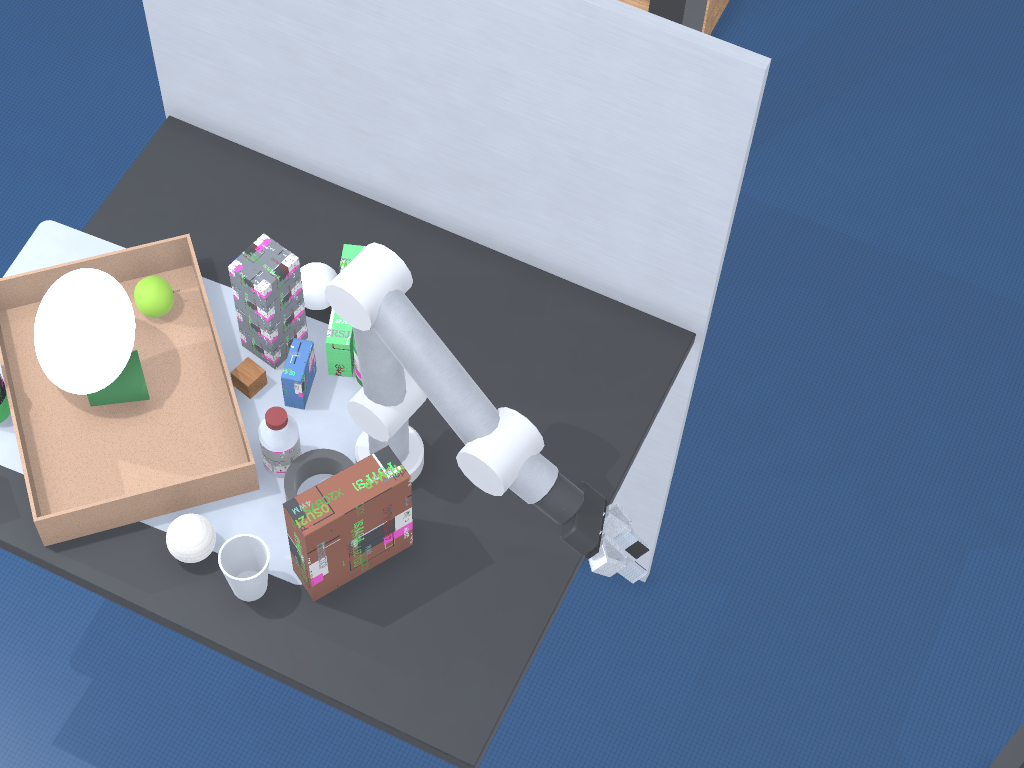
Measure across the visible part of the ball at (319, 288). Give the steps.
Physical size ≈ 6.8 cm
Opposite edges: (317, 262), (322, 308)
Size in the image = √((322 − 317)² + (308 − 262)²) = 46 px
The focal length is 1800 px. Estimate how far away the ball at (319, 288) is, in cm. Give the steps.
Depth = focal length × physical size / size in the image = 1800 × 6.8 / 46 = 266.1 cm
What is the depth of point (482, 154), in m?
2.555
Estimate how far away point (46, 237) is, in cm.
271.0
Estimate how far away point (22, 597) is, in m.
3.353
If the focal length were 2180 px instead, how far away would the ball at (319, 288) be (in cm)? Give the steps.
Depth = focal length × physical size / size in the image = 2180 × 6.8 / 46 = 322.3 cm
